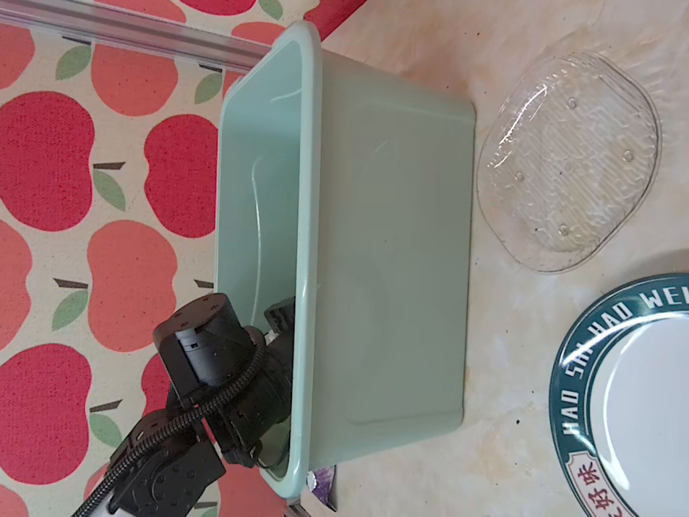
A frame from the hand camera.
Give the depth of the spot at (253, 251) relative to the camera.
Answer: about 23.2 inches
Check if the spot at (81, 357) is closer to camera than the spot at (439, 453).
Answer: nope
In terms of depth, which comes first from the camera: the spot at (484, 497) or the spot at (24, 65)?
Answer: the spot at (484, 497)
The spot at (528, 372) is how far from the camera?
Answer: about 16.4 inches
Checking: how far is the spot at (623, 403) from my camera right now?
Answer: about 13.6 inches
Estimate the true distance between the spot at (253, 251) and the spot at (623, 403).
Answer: about 15.9 inches
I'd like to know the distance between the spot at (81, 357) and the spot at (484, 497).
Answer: about 22.5 inches
